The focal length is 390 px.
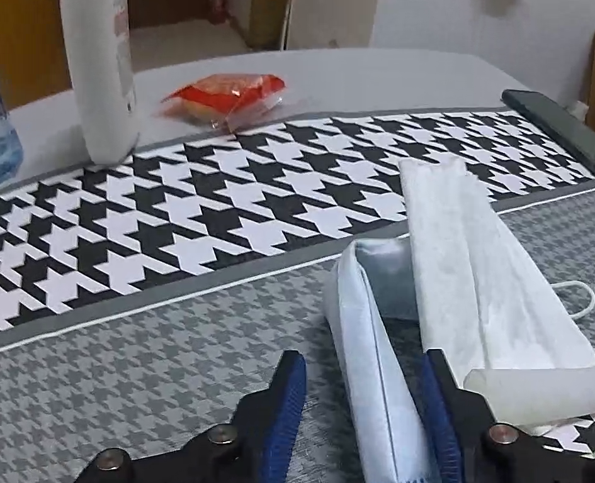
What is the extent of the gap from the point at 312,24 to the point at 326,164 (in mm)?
1627

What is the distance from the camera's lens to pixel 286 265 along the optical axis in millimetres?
184

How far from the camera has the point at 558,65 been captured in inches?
58.74

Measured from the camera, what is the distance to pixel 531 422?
0.120 meters

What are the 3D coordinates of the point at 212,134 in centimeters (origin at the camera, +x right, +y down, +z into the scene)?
(-6.2, -7.5, 26.4)

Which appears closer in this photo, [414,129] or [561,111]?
[414,129]

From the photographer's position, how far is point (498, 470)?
0.061m

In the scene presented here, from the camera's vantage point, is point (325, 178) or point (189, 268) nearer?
point (189, 268)

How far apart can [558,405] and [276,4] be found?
2.760m

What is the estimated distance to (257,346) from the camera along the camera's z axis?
0.503 ft

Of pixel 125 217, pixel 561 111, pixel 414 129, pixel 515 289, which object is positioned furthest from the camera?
pixel 561 111

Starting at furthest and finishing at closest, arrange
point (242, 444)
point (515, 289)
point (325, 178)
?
point (325, 178)
point (515, 289)
point (242, 444)

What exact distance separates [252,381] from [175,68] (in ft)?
1.080

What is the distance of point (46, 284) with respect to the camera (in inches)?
6.60

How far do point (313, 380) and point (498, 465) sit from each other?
8.9cm

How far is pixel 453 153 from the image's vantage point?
0.874 feet

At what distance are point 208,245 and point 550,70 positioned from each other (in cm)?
203.5

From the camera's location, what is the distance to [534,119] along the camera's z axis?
323mm

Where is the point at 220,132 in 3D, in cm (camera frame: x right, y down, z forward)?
(-5.7, -7.7, 26.6)

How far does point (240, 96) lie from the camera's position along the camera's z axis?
255mm

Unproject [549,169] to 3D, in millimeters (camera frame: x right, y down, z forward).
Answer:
(208, -64, 271)

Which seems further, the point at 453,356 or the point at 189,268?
the point at 189,268

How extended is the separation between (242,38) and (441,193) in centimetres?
307.7
